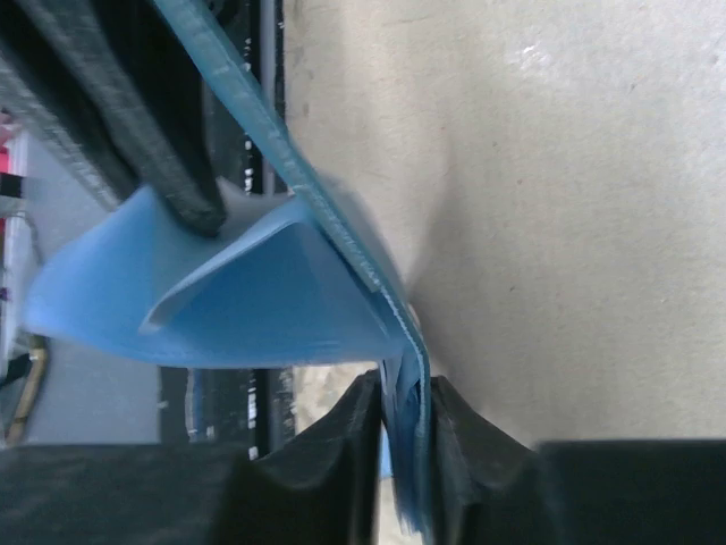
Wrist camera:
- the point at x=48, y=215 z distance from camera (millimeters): 597
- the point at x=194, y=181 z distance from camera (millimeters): 121
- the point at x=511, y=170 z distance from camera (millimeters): 184
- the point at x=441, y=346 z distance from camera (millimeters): 203
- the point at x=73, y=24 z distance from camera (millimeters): 108
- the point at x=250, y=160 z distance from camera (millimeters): 314
